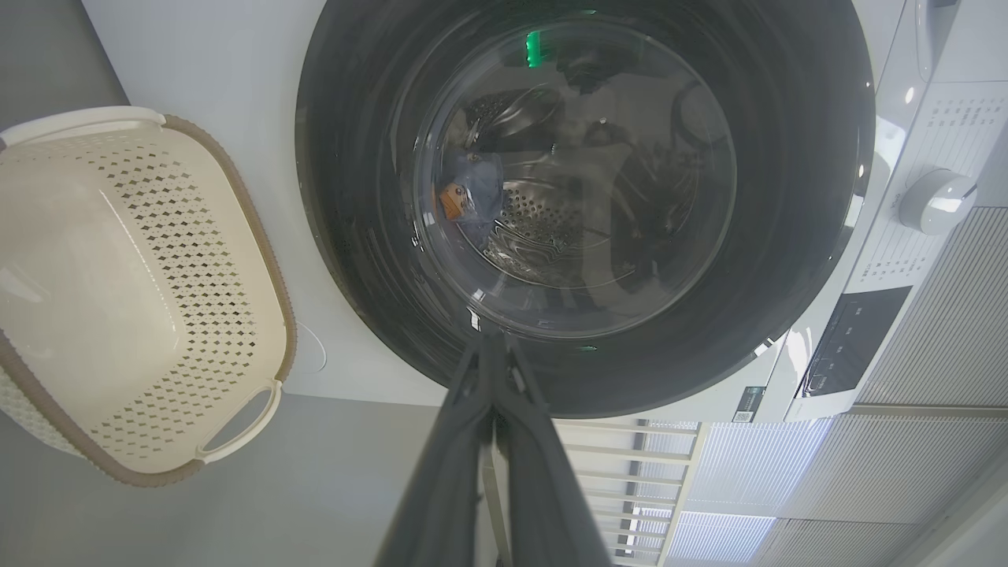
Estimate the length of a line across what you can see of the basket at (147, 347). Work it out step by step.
Actual size ≈ 30.5 cm
Endpoints: (147, 109), (147, 485)
Size in the image = 485 - 109 = 376 px
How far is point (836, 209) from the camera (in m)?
0.285
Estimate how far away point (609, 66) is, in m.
0.316
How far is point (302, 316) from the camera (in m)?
0.496
